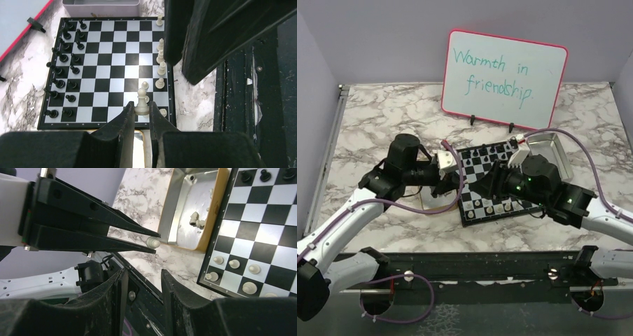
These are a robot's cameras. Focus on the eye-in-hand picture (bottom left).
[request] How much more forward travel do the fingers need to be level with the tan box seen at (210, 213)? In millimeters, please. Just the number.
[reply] 161
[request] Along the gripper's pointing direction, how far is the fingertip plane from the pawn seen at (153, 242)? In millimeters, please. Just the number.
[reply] 39
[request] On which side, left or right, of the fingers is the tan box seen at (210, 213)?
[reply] right
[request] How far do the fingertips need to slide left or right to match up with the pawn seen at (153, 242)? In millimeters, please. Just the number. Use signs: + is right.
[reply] 10
